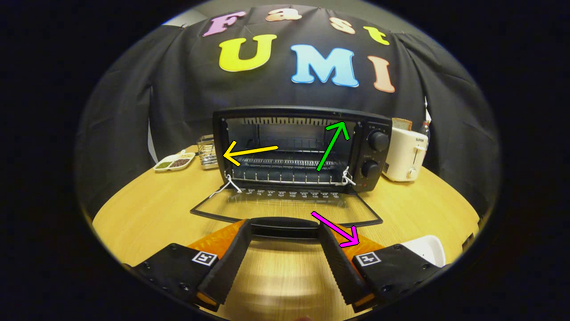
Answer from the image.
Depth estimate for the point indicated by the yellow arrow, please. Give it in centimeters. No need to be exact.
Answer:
24
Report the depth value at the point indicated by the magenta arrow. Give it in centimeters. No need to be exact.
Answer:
9
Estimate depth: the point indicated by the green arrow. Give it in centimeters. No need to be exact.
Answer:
21
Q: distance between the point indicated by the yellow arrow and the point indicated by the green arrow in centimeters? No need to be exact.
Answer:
21
